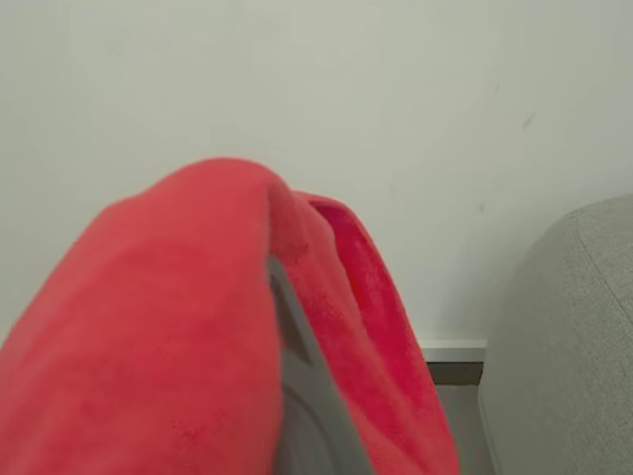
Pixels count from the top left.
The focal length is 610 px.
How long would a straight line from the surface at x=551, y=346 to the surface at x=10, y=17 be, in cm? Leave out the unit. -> 55.7
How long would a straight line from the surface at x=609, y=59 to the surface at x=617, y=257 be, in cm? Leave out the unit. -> 22.1
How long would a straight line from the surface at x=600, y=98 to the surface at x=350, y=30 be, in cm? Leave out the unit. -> 24.5
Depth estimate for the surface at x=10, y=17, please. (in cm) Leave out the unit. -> 55.3
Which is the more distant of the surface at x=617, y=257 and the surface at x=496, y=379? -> surface at x=496, y=379
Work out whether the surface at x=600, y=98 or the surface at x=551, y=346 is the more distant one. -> surface at x=600, y=98
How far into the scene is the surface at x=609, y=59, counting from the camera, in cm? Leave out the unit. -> 58.2
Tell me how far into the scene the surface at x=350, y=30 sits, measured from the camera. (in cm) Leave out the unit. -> 56.6
